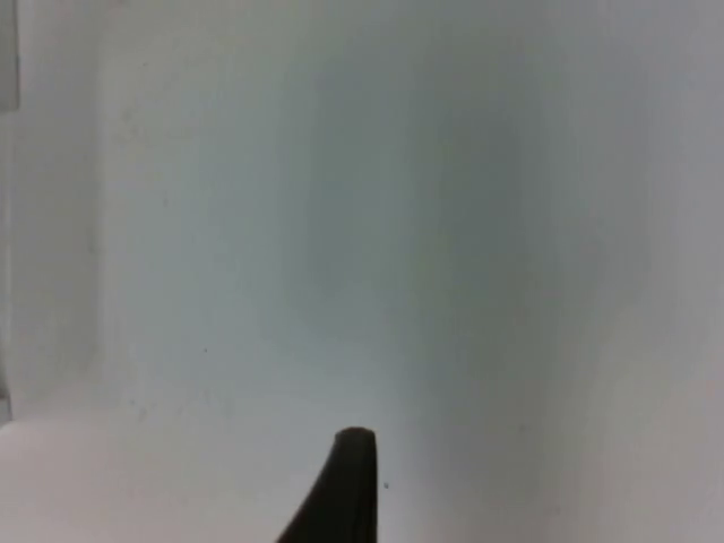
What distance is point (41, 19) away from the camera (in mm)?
323

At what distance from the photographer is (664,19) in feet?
1.013

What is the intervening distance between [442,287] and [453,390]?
46 mm

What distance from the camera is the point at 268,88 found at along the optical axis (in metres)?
0.316

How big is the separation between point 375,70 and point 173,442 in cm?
19.1

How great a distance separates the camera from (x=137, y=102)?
31.8 centimetres

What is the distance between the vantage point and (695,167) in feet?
1.000

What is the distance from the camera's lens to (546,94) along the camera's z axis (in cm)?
31.0

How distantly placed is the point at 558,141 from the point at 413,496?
16.9 centimetres

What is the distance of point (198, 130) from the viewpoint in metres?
0.316

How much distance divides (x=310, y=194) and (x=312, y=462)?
4.74 inches

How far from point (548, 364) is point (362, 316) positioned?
0.084 m

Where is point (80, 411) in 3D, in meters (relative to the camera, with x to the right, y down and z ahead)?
(-0.126, 0.054, 0.313)

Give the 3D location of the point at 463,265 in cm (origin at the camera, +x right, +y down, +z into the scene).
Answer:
(4.6, -1.2, 30.8)

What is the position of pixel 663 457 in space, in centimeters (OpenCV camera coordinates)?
(13.0, 7.2, 30.0)

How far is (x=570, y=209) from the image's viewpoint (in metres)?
0.307

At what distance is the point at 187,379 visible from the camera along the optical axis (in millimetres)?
311

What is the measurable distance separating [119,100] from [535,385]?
0.748 feet
